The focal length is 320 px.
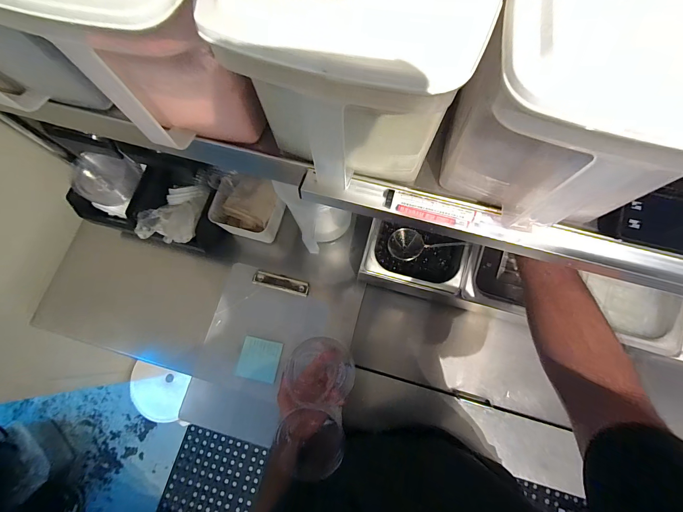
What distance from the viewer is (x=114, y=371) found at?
90.8 cm

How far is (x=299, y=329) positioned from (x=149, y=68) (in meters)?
0.47

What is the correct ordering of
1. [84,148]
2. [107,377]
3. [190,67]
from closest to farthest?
[190,67], [84,148], [107,377]

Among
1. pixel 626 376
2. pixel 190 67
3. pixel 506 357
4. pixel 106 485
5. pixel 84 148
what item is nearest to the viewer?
pixel 190 67

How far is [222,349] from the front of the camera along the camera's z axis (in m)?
0.62

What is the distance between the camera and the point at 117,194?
57.1 centimetres

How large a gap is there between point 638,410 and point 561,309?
0.11 metres

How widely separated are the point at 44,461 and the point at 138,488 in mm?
316

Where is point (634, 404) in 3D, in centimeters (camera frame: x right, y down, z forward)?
(27.5, 14.0, 29.9)

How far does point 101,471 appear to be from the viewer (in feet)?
3.93

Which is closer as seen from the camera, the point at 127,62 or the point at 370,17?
the point at 370,17

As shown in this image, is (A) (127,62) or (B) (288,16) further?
(A) (127,62)

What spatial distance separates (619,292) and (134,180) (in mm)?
876

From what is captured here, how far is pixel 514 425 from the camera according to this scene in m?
0.57

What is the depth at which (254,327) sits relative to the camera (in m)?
0.63

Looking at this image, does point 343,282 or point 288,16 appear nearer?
point 288,16

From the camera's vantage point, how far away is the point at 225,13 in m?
0.17

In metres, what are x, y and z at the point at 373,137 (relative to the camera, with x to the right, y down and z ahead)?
(0.027, -0.099, 0.265)

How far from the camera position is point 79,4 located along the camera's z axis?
180 millimetres

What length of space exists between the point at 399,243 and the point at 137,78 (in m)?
0.45

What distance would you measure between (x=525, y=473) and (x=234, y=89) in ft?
2.37

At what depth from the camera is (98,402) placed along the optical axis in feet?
4.19

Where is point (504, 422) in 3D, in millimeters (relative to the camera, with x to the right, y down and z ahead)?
(296, 301, 577)
